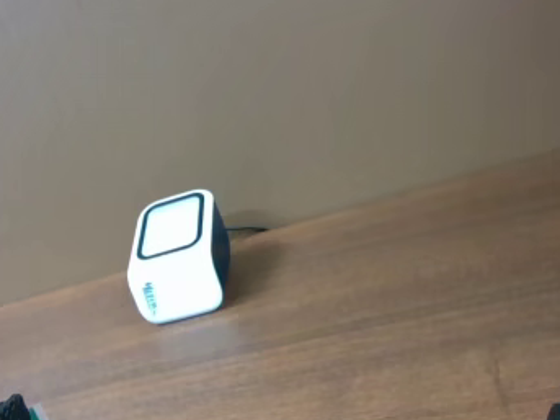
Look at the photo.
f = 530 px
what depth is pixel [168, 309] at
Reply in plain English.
Its depth is about 51.6 centimetres.
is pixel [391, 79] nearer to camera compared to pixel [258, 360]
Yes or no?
No.
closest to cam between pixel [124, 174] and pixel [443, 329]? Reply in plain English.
Pixel [443, 329] is the nearer one.
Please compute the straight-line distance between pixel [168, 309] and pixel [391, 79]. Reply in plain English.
My estimate is 33.2 centimetres.
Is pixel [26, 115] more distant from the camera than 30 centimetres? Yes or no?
Yes.
